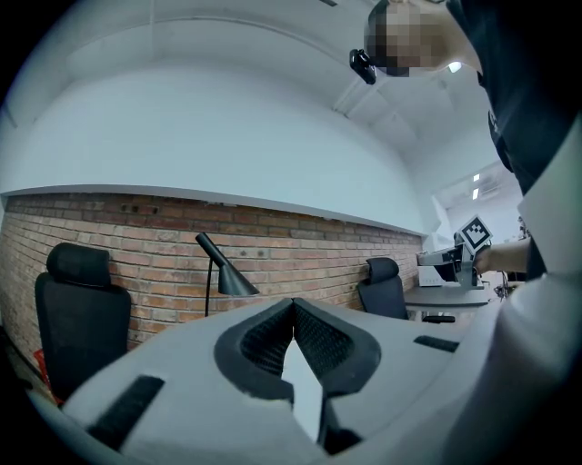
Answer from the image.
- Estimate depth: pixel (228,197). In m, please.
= 0.559
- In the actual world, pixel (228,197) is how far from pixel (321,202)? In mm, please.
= 474
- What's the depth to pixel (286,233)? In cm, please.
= 75.4
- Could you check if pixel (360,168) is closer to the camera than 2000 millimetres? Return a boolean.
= true
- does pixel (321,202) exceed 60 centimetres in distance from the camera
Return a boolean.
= true
